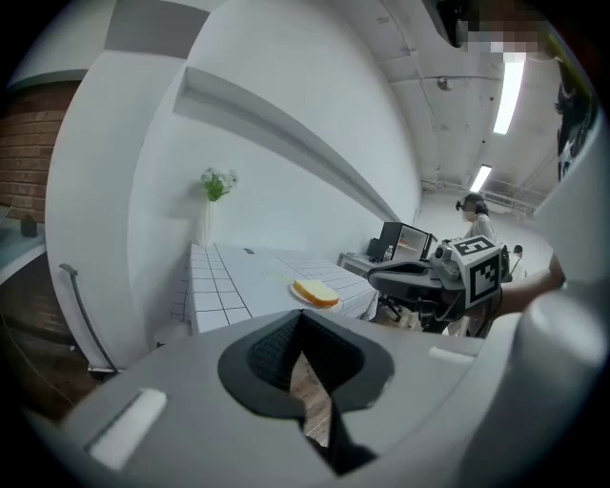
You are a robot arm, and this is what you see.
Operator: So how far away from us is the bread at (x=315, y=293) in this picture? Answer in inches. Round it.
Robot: 16 inches.
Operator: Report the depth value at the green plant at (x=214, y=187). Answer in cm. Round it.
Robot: 52 centimeters.
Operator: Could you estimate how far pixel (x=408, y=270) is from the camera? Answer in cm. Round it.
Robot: 21 centimeters.
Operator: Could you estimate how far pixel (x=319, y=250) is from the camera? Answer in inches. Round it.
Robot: 47 inches.
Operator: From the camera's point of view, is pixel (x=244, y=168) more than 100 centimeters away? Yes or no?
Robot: No.
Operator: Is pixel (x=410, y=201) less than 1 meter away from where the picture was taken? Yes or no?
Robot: No.
